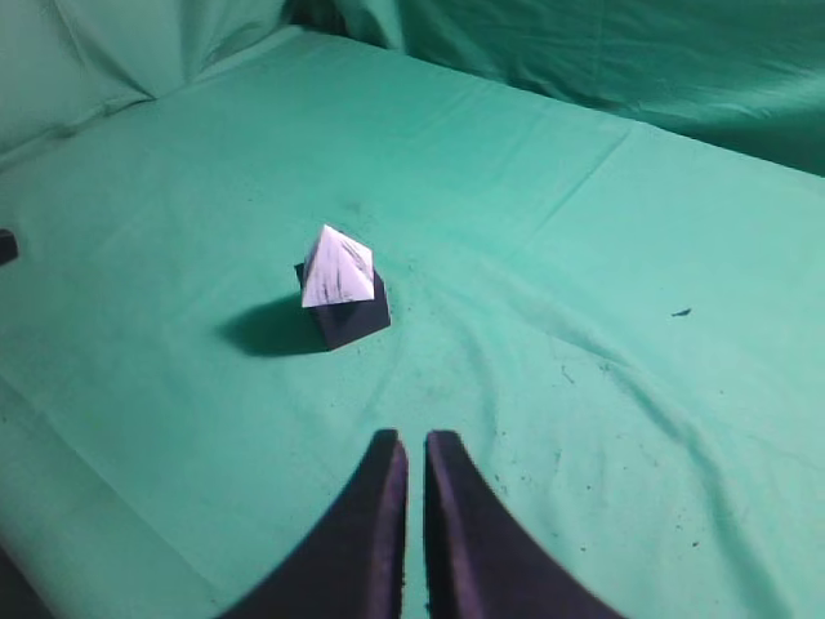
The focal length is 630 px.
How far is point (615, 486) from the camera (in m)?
0.448
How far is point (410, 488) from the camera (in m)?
0.461
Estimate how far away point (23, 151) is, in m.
0.851
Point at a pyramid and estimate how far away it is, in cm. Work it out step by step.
Location: (339, 276)
Opposite edges: (334, 229), (338, 303)
Apparent span = √((338 - 334)² + (303 - 229)²) = 74 px
True span ≈ 6.2 cm
Depth = focal length · true span / apparent span = 630 · 6.2 / 74 = 52.8 cm
